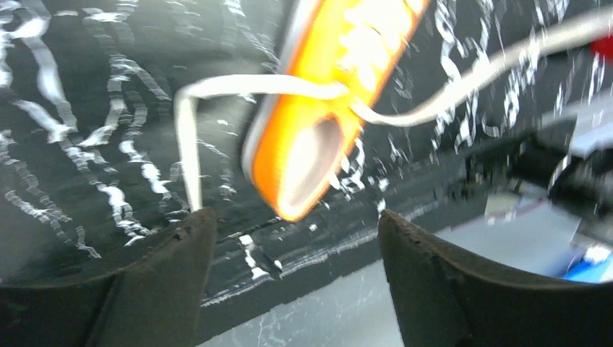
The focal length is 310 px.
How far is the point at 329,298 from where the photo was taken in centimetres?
41.0

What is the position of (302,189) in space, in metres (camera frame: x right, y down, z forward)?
(0.001, 0.010, 0.247)

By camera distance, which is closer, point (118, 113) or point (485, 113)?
point (118, 113)

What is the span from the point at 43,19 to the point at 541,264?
0.826m

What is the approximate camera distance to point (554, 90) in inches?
16.18

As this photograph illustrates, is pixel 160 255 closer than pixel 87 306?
No

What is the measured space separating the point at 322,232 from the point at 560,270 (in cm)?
65.1

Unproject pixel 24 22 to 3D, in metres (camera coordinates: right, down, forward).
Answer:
(-0.168, -0.094, 0.187)

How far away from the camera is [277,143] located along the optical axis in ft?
0.761

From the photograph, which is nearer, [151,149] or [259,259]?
[151,149]

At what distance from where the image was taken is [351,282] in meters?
0.413

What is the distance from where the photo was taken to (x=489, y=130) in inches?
15.50

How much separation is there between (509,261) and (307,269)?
42.3 cm

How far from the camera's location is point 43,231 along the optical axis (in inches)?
9.47

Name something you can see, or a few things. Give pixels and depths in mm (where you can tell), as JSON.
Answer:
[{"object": "blurred shoe", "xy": [325, 94], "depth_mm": 219}, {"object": "loose lace", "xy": [189, 137]}]

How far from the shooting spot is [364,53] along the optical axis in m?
0.224

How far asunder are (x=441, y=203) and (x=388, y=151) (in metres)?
0.133

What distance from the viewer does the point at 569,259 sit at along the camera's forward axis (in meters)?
0.671
